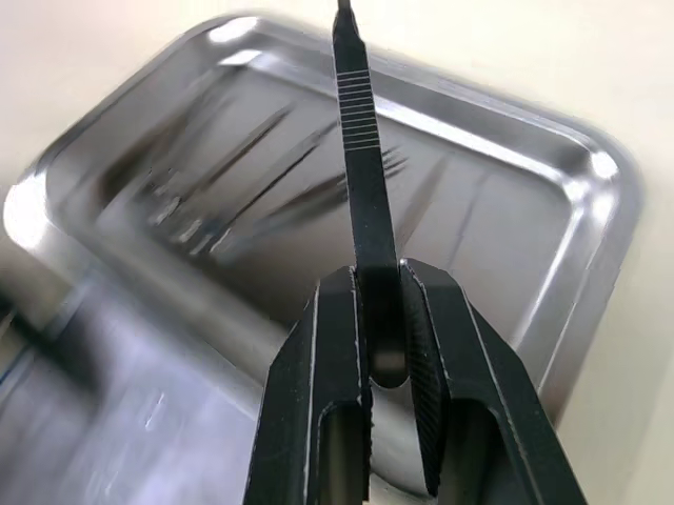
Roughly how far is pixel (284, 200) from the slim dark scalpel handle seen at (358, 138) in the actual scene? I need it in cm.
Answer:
approx. 15.0 cm
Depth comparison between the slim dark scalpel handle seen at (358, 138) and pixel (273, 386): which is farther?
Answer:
the slim dark scalpel handle seen at (358, 138)
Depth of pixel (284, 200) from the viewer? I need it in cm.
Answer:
approx. 25.1 cm
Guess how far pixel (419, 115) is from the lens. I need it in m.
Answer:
approx. 0.267 m
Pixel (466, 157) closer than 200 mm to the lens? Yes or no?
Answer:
no
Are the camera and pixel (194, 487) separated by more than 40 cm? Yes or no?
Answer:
no
